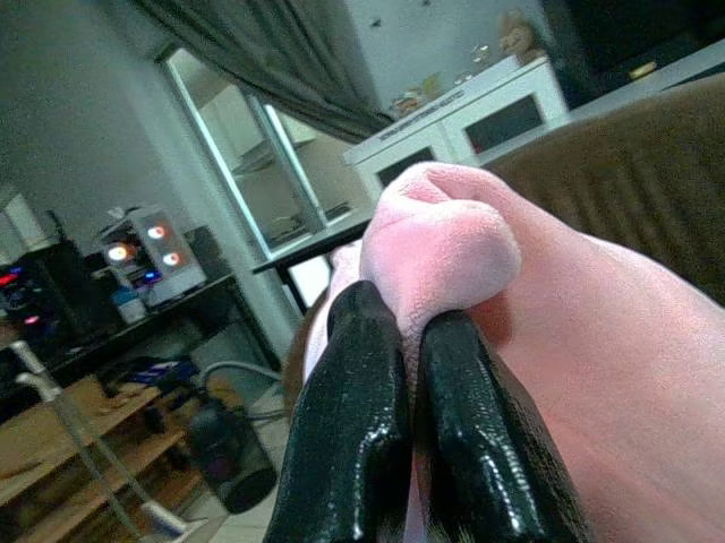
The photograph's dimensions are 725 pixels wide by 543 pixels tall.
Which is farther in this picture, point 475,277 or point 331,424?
point 475,277

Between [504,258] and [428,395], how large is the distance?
2.9cm

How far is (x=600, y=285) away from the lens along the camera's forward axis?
110 mm

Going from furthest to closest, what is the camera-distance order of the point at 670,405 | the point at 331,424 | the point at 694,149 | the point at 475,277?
the point at 694,149, the point at 670,405, the point at 475,277, the point at 331,424

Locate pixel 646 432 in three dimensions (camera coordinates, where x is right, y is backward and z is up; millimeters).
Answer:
(62, -99, -36)

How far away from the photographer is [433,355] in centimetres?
7.1

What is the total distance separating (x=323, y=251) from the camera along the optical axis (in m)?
1.013

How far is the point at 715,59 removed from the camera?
76.7 cm

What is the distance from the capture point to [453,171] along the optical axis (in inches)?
4.15

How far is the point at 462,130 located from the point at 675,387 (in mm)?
1343

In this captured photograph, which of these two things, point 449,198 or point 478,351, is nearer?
point 478,351

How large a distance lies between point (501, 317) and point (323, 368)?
0.045 m

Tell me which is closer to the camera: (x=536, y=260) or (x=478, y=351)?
(x=478, y=351)

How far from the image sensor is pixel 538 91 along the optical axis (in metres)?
1.222

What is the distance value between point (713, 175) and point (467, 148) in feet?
2.931

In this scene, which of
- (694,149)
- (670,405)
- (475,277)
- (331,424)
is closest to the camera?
(331,424)

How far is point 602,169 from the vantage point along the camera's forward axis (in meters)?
0.596

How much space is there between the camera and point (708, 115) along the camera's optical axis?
52.5 centimetres

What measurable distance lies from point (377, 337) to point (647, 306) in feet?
0.269

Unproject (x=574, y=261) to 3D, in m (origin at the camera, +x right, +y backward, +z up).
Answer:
(0.051, -0.108, 0.002)

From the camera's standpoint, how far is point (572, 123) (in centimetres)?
65.3

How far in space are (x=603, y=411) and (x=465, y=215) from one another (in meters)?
0.056

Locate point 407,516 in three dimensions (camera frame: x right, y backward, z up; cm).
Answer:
(0.7, -6.6, -3.6)
